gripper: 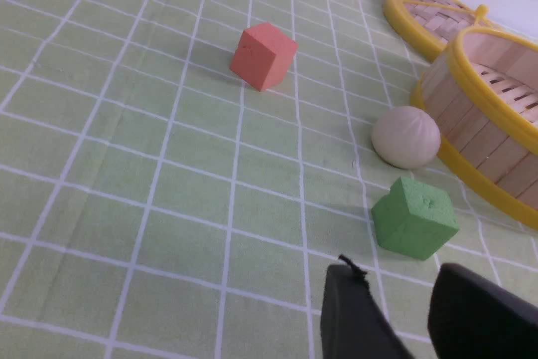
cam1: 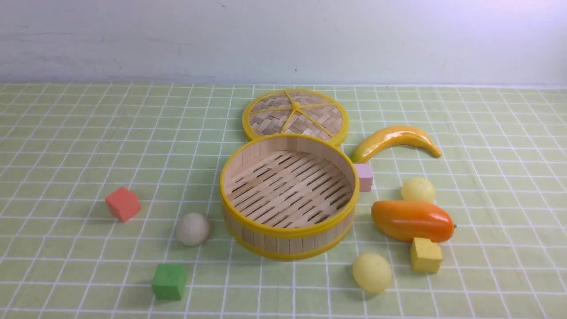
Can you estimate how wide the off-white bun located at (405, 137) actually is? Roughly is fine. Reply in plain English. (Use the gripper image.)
Just about 2 inches.
